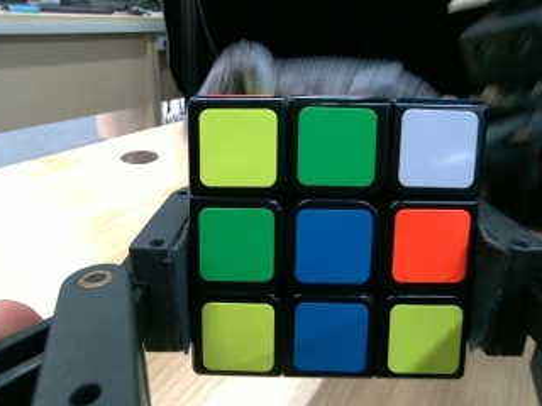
Point column 31, row 237 sits 0.329 m from the camera.
When point column 348, row 161 and point column 176, row 98 are compared by distance to the camera, the closer is point column 348, row 161.
When point column 315, row 276 and point column 24, row 178 are compared by distance to the camera, the closer is point column 315, row 276.
Along the camera's viewing axis, point column 287, row 315 is 0.086 m out.
Measured from the camera, point column 282, row 109 is 0.079 m away.
